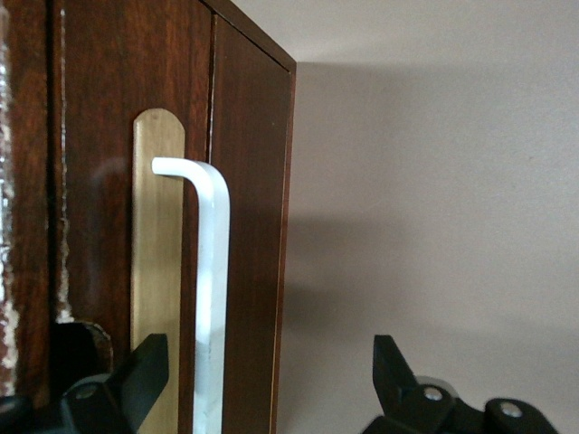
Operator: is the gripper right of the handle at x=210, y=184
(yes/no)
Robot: yes
